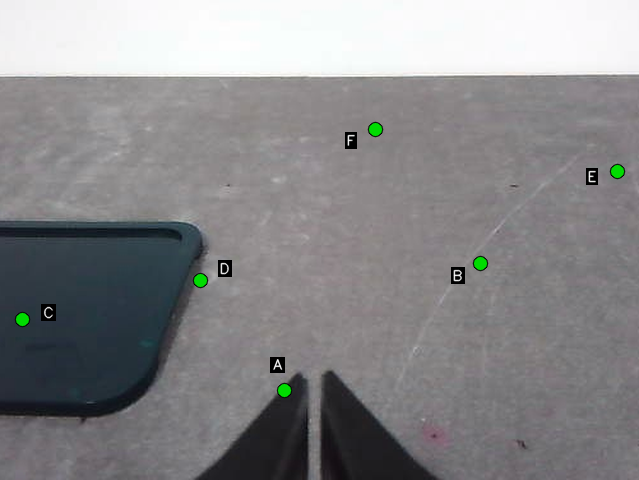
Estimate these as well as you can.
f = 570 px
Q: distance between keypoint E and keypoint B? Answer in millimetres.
Around 188 mm, point to point.

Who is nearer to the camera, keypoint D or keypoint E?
It looks like keypoint D is nearer.

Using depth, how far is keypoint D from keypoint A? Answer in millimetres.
Looks like 248 mm.

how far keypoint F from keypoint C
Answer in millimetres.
Close to 355 mm.

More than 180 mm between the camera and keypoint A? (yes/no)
no

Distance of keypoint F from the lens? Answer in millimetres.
About 553 mm from the camera.

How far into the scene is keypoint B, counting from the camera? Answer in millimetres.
That's 362 mm.

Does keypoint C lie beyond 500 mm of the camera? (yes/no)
no

